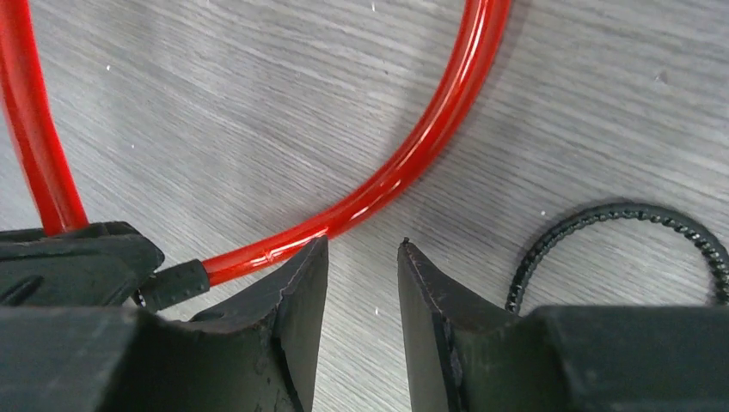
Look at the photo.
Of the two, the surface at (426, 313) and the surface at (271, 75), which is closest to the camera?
The surface at (426, 313).

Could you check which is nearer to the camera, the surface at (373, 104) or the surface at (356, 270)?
The surface at (373, 104).

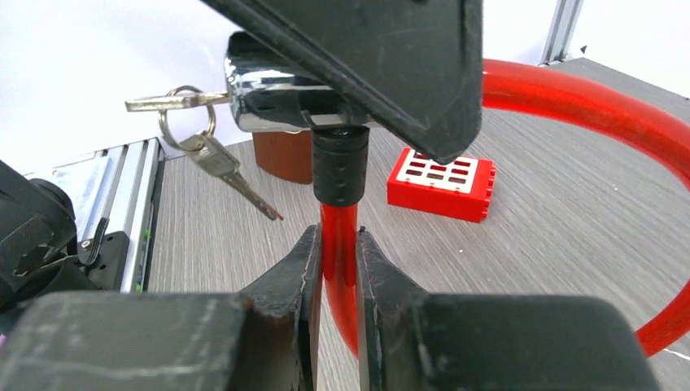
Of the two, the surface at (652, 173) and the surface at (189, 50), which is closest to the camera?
The surface at (652, 173).

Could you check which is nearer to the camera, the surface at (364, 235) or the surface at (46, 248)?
The surface at (364, 235).

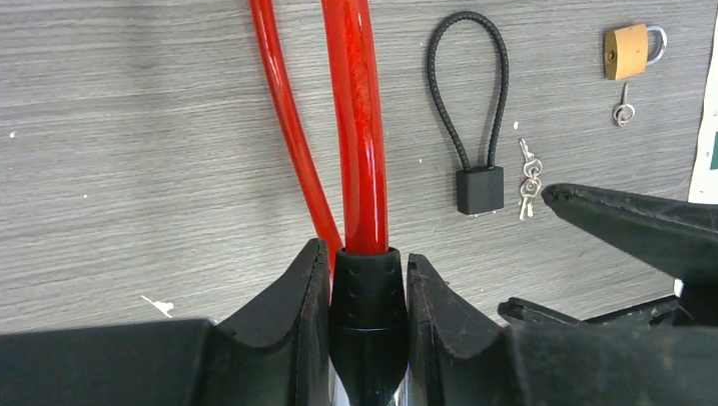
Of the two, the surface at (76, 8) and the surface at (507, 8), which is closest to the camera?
The surface at (76, 8).

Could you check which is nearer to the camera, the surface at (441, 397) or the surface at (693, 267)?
The surface at (441, 397).

